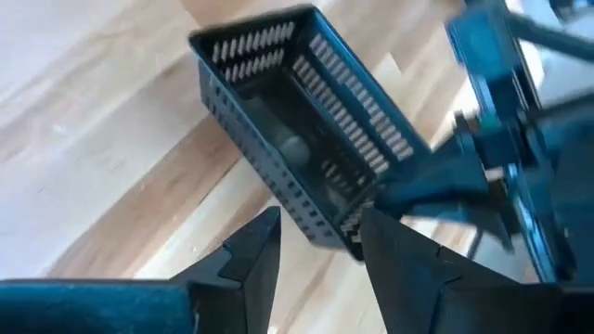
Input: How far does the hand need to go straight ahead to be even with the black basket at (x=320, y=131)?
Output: Only counting the approach direction, the black basket is forward of the fingertip plane by 178 mm.
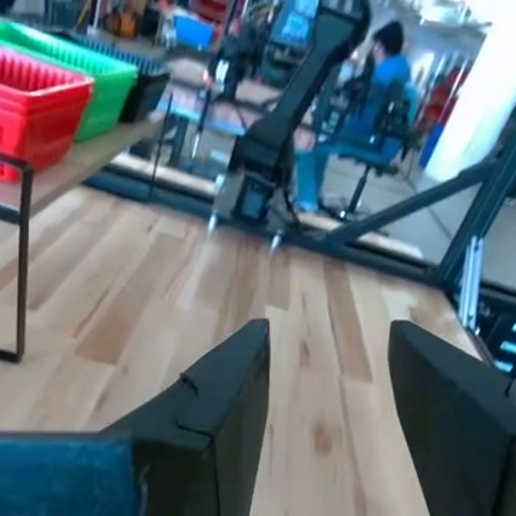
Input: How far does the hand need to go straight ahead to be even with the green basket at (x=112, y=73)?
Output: Only counting the approach direction, the green basket is forward of the fingertip plane by 385 mm.
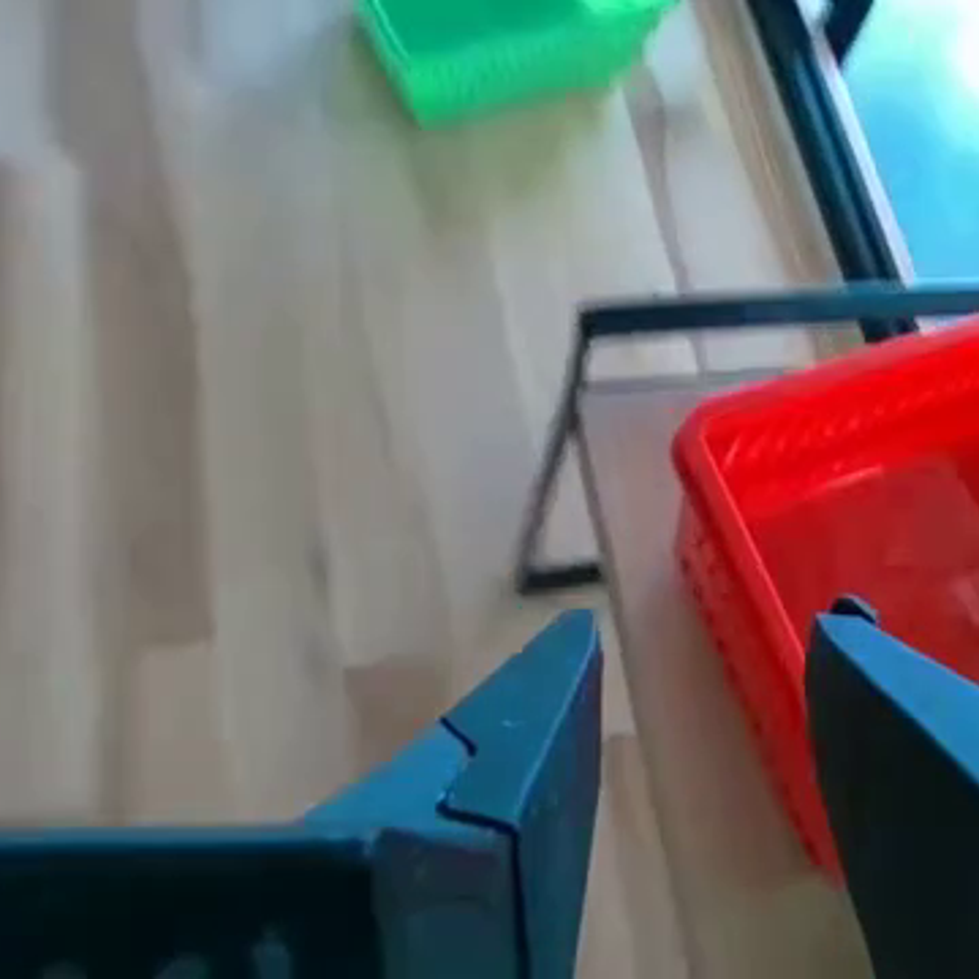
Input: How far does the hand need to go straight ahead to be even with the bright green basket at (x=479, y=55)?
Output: Only counting the approach direction, the bright green basket is forward of the fingertip plane by 378 mm.
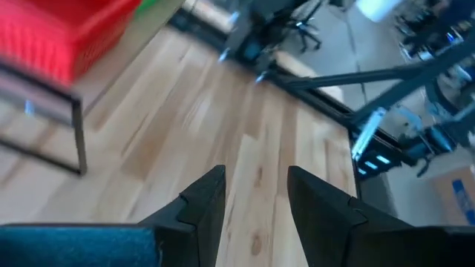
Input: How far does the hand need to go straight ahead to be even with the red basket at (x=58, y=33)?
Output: Only counting the approach direction, the red basket is forward of the fingertip plane by 81 mm.
